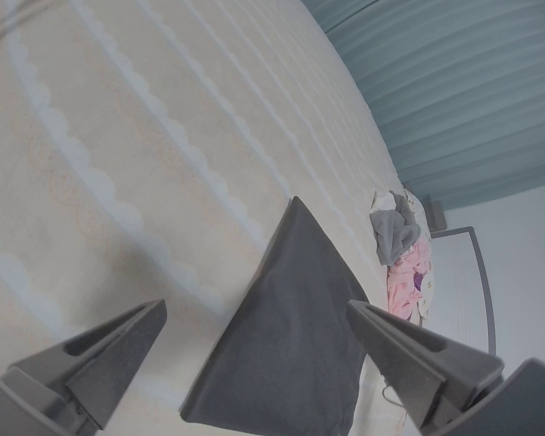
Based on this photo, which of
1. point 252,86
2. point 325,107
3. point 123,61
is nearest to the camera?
point 123,61

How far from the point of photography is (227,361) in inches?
5.21

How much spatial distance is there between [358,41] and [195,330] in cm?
163.8

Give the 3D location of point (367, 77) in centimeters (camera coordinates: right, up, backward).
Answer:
(67.2, 95.7, -112.1)

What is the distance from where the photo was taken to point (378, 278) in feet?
1.48

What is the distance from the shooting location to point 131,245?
0.11 m

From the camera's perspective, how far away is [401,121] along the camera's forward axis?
1.21 metres

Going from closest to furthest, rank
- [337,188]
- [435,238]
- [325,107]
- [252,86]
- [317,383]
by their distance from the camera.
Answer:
[317,383], [252,86], [337,188], [325,107], [435,238]

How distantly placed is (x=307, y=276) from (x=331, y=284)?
5.8cm

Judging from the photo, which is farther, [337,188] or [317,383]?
[337,188]

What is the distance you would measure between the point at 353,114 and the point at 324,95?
24.5 cm

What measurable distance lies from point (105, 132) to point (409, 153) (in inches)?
69.18

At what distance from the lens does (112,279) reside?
98 mm

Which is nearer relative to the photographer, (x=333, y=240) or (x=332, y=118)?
(x=333, y=240)

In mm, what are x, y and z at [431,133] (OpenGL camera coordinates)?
(1165, 592, -1157)

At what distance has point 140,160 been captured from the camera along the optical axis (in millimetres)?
124

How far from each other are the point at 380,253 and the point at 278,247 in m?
0.40

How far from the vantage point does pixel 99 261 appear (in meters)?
0.09

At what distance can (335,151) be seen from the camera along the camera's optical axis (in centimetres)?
39.3

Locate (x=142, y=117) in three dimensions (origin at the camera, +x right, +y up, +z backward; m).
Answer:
(-0.102, 0.079, -0.126)

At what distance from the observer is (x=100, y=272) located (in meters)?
0.09

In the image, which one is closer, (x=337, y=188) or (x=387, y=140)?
(x=337, y=188)

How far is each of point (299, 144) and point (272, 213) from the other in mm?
135
